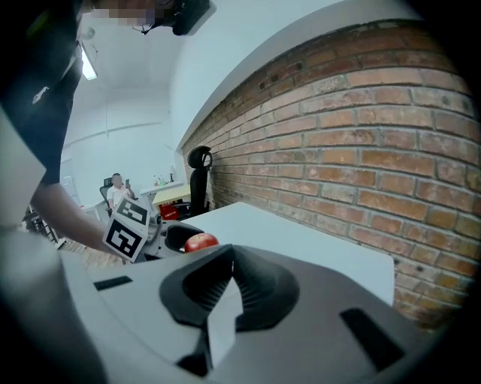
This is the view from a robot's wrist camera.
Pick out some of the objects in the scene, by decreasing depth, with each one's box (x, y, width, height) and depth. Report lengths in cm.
red box: [159, 201, 20, 19]; 191.4 cm
yellow wooden desk: [153, 184, 37, 22]; 126.1 cm
black office chair: [173, 146, 40, 74]; 78.6 cm

